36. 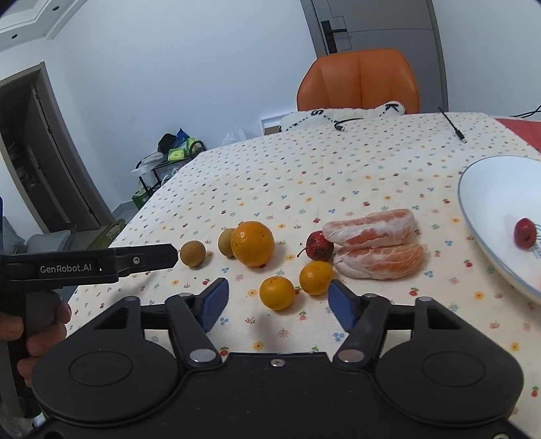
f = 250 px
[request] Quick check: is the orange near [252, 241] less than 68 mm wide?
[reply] yes
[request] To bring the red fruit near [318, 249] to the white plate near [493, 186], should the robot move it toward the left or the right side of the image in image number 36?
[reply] right
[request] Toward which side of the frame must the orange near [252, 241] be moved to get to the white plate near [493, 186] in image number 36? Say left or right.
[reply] right
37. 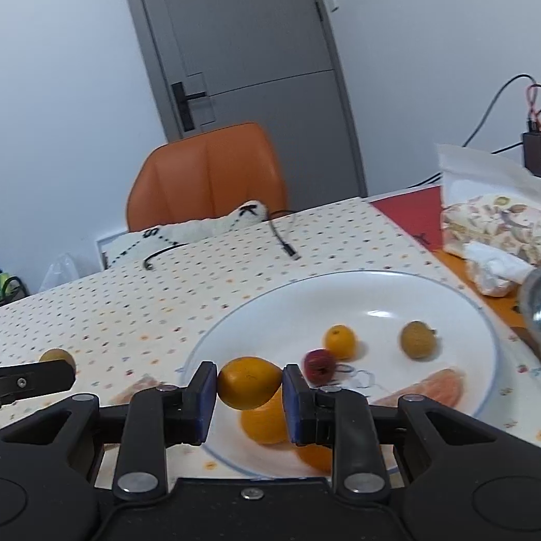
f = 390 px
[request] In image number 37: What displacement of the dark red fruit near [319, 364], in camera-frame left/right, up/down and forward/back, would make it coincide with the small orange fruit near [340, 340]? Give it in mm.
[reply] right by 17 mm, then up by 13 mm, then forward by 16 mm
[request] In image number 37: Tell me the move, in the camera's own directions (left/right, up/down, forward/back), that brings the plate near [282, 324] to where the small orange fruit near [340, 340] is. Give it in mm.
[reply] right by 38 mm, then down by 6 mm, then back by 49 mm
